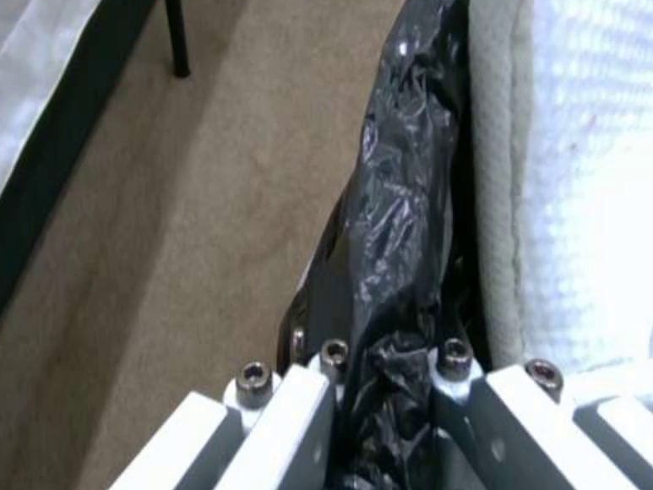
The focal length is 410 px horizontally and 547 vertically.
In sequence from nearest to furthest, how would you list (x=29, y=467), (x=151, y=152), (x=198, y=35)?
1. (x=29, y=467)
2. (x=151, y=152)
3. (x=198, y=35)

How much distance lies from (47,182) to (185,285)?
22.5cm

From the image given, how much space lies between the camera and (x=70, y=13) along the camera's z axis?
0.249 meters

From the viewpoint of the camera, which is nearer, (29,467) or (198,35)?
(29,467)

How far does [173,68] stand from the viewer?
0.700 m

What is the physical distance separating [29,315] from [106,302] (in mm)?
87

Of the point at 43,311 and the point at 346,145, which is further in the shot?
the point at 346,145

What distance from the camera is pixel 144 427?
1.555ft

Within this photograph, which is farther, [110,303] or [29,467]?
[110,303]

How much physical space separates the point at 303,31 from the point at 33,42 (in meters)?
0.629

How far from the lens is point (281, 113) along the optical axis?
0.703 m

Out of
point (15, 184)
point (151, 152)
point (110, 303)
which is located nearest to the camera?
point (15, 184)

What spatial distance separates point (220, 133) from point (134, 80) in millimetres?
157

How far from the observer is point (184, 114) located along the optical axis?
665 millimetres

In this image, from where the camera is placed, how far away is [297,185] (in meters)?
0.648

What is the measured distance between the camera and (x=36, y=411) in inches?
18.20

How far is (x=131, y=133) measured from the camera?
0.631 m

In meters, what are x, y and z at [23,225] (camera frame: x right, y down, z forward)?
(-0.237, -0.012, 0.323)

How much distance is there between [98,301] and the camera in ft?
1.716

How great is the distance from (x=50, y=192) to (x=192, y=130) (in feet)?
1.044

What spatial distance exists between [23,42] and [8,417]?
380mm

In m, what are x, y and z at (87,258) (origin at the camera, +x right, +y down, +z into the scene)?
(-0.314, 0.014, 0.542)

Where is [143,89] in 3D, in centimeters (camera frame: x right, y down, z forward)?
(-29.5, -18.7, 66.8)
